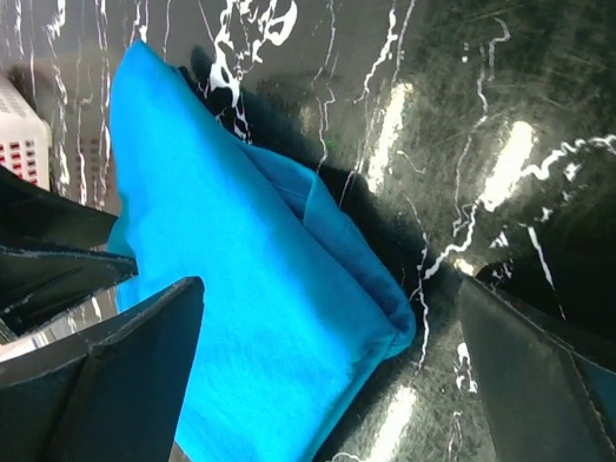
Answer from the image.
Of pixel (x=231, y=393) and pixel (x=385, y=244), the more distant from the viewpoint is pixel (x=231, y=393).
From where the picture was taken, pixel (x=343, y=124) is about 7 inches away.
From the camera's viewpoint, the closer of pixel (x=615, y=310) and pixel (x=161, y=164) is pixel (x=615, y=310).
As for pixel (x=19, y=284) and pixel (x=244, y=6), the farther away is pixel (x=19, y=284).
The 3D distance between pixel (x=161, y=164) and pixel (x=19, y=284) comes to 5 inches.
